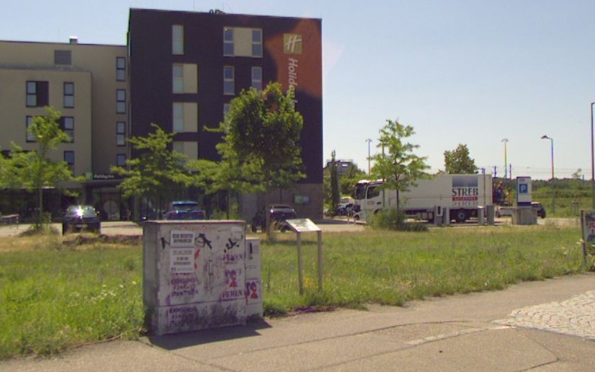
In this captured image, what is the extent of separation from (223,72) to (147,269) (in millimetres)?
51110

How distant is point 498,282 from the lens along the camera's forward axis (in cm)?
1182

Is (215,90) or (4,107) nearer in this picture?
(215,90)

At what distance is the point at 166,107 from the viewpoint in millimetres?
56001

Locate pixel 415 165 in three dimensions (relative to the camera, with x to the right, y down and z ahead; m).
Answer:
(6.43, -1.07, 39.42)

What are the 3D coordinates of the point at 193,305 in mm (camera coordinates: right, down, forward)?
(-1094, 1194, 7426)

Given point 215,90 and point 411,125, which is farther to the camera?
point 215,90

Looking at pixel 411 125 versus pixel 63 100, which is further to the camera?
pixel 63 100

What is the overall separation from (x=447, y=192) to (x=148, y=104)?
2375 centimetres

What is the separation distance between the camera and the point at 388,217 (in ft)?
124

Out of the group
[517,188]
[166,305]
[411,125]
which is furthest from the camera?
[517,188]

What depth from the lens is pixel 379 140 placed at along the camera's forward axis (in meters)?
38.9

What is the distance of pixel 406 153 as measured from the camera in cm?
3919

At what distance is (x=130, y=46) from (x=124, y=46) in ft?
43.0

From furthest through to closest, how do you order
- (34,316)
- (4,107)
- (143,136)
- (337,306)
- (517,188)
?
(4,107) > (143,136) > (517,188) > (337,306) > (34,316)

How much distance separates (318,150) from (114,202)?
18.2 meters

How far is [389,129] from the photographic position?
39002 mm

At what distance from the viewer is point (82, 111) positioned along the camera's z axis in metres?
63.7

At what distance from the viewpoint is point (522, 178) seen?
46.5 m

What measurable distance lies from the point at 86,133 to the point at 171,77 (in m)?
12.3

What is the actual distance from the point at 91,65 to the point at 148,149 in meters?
16.1

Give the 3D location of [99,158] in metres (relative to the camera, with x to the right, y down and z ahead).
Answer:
(-18.68, -2.47, 66.92)

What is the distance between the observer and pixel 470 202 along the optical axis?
5010cm
